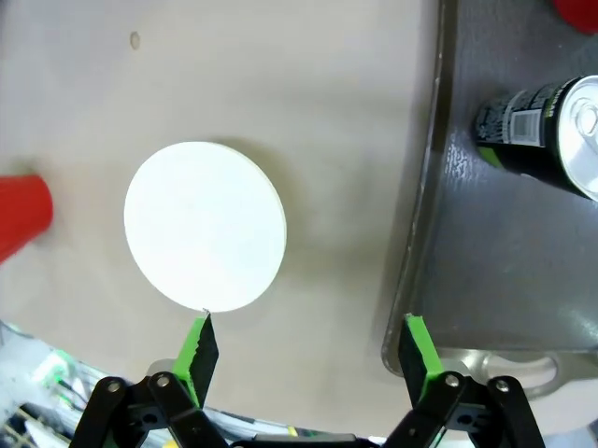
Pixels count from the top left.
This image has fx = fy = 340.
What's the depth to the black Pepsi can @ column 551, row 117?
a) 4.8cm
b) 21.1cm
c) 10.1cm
c) 10.1cm
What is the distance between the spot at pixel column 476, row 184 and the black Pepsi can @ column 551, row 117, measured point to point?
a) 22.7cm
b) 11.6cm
b) 11.6cm
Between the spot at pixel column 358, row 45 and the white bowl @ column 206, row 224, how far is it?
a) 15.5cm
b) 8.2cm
a) 15.5cm
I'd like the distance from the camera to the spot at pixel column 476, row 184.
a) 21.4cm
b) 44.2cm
a) 21.4cm
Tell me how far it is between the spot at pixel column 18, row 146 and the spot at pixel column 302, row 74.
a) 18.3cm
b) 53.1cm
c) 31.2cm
c) 31.2cm
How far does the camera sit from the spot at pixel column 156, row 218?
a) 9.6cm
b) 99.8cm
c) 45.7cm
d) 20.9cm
d) 20.9cm
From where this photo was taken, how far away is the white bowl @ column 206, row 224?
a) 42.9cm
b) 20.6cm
b) 20.6cm
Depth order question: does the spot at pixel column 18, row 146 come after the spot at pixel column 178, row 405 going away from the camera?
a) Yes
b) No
a) Yes
